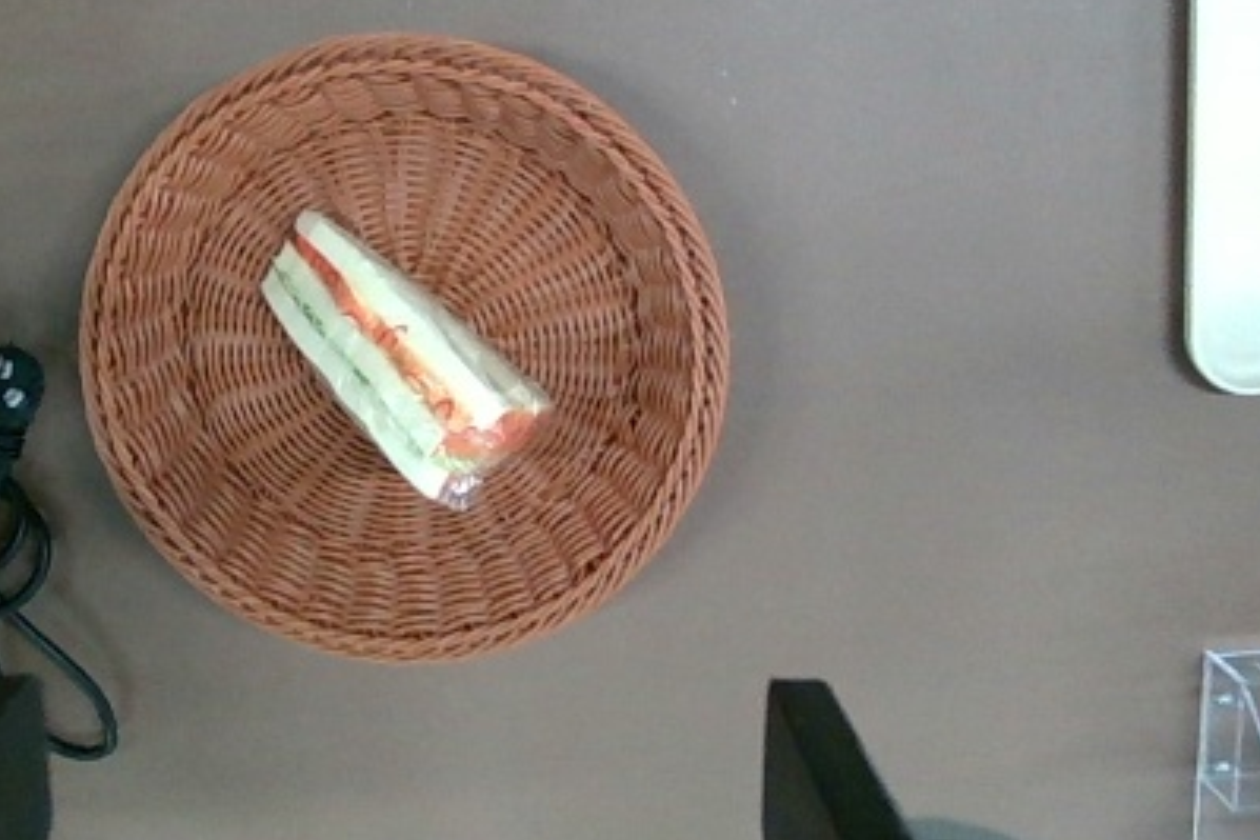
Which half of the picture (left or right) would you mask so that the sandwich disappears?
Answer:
left
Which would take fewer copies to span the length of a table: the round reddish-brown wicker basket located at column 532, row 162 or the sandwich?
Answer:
the round reddish-brown wicker basket
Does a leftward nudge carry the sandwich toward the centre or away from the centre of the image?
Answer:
away from the centre
